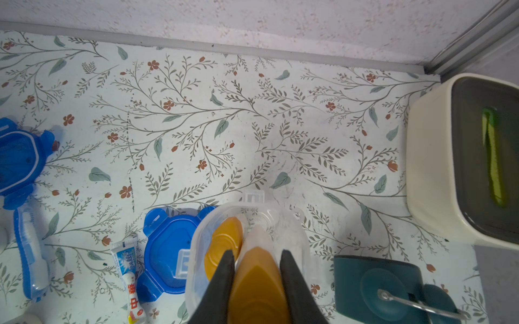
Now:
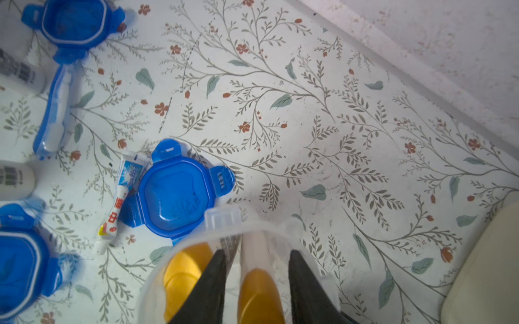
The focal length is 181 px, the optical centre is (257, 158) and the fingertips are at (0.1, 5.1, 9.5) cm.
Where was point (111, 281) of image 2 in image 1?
out of view
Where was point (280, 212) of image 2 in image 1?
[263, 212]
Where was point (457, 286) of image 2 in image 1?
[408, 184]
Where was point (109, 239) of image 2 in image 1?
[142, 322]
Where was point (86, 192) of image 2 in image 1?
[95, 301]
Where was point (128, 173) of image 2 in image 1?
[125, 260]
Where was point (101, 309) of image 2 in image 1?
out of view
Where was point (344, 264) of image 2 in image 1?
[329, 219]
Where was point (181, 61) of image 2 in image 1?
[123, 143]
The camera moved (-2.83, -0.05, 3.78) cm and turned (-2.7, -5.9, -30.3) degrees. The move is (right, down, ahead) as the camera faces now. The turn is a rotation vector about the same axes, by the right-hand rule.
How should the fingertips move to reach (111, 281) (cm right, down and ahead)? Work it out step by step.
Match in image 1: out of view, so can't triangulate
Depth by eye ≈ 19.8 cm
Right of the camera ≈ -16.0 cm
Down from the camera ≈ 12.6 cm
Offset = (right, down, depth) - fingertips = (-16.0, 12.6, 19.8) - (0.1, 5.1, 9.5) = (-16.1, 7.5, 10.3) cm
Would closing now pinch that exact spot? no
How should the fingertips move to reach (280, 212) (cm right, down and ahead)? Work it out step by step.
Match in image 1: (263, 212)
Lens distortion: small, but non-square pixels can throw off triangulation
Depth by eye ≈ 22.0 cm
Right of the camera ≈ 2.9 cm
Down from the camera ≈ 6.1 cm
Offset = (right, down, depth) - fingertips = (2.9, 6.1, 22.0) - (0.1, 5.1, 9.5) = (2.8, 1.0, 12.5) cm
Would closing now pinch that exact spot? no
